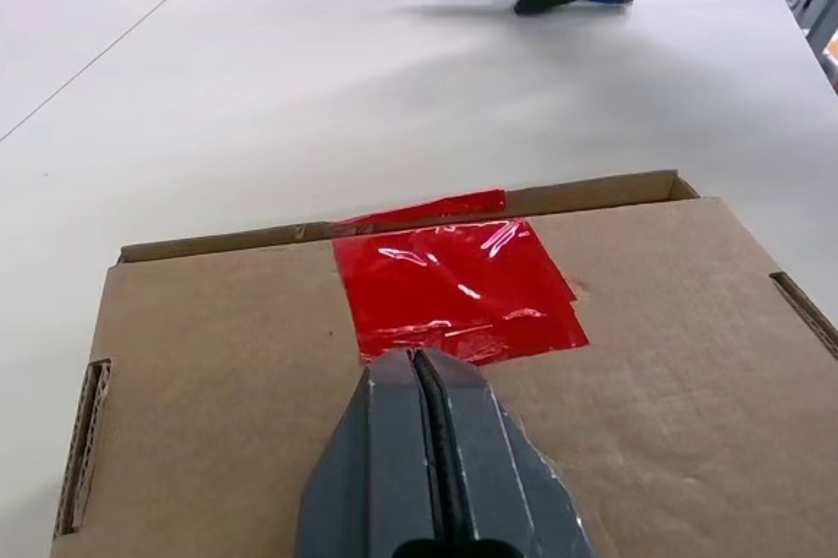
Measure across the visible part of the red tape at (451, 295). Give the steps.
True size ~ 4.6 cm
Opposite edges: (350, 308), (565, 281)
Size in the image = sqrt((565 - 350)**2 + (308 - 281)**2) = 217 px
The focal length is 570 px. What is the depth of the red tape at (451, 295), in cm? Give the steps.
Depth = focal length * true size / size in the image = 570 * 4.6 / 217 = 12.1 cm
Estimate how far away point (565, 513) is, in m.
0.061
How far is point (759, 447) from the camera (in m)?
0.096
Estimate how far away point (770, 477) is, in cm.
9.2
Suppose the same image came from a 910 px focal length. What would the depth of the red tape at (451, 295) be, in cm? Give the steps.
Depth = focal length * true size / size in the image = 910 * 4.6 / 217 = 19.3 cm
